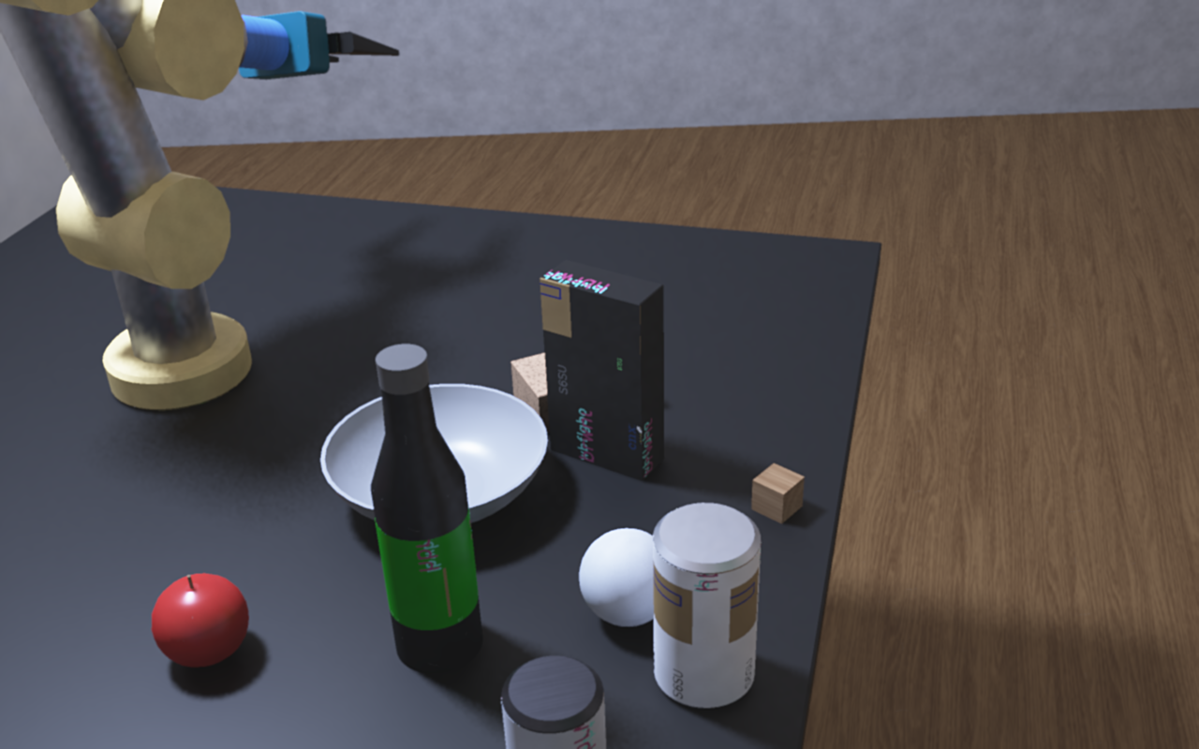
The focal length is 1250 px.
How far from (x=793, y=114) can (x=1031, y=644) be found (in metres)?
2.122

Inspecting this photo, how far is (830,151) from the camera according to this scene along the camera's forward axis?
11.261 feet

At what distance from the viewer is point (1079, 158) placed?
131.31 inches

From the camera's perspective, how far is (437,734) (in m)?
0.793

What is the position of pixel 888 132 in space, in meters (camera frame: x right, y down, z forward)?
(0.819, -0.686, 3.536)

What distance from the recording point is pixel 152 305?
43.00 inches

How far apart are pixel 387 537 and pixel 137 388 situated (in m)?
0.437

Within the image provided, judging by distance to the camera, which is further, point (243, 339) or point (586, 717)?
point (243, 339)

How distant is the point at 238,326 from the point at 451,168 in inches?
90.40

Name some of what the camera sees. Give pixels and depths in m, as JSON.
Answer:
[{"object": "box", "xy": [604, 367], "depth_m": 0.973}, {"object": "can", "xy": [705, 604], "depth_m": 0.751}]

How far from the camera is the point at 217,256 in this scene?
43.42 inches

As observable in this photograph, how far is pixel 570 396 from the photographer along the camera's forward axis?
1008 mm

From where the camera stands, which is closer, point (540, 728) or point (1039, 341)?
point (540, 728)

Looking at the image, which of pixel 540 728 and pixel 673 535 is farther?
pixel 673 535

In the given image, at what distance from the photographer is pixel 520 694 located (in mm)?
640

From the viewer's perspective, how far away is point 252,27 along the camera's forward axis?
110.8 cm

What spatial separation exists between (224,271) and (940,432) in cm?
140.7

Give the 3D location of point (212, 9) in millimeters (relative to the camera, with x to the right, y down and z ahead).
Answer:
(-314, -296, 1012)
